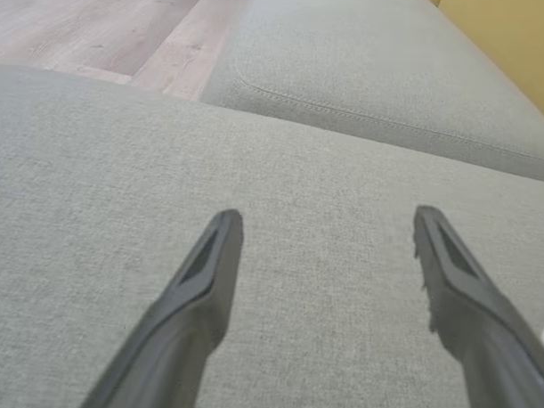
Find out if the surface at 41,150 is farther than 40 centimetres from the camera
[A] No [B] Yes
A

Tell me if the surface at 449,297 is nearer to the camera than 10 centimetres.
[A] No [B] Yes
B

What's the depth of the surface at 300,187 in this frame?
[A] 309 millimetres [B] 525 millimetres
A

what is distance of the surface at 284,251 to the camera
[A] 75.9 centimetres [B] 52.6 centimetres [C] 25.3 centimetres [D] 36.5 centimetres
C

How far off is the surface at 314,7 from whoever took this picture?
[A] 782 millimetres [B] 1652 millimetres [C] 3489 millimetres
A

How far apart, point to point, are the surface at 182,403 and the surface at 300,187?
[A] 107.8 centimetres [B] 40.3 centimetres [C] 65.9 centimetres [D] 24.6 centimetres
D

